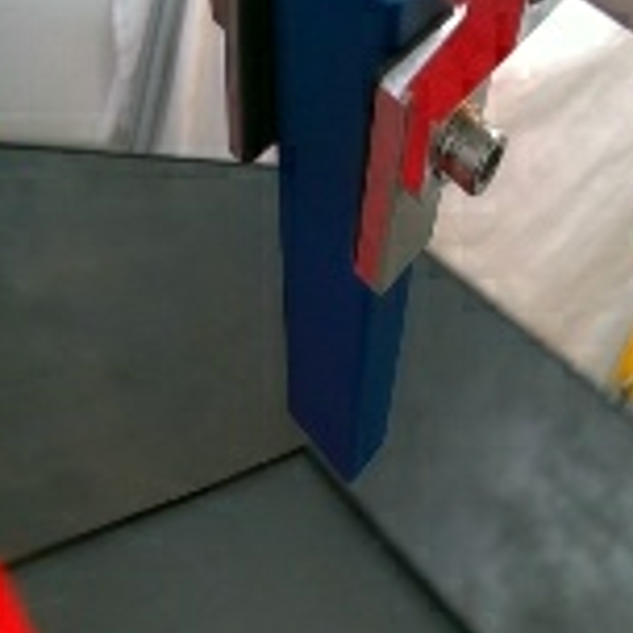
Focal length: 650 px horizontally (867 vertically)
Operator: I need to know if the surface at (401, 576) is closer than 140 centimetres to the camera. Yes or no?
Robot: Yes
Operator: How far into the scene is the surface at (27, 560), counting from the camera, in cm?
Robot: 41.2 centimetres
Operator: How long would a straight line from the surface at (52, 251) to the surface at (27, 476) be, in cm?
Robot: 11.7 centimetres
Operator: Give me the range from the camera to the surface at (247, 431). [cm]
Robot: 56.9 centimetres
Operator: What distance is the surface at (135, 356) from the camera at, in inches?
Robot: 19.2 inches
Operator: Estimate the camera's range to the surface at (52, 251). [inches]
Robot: 17.7 inches
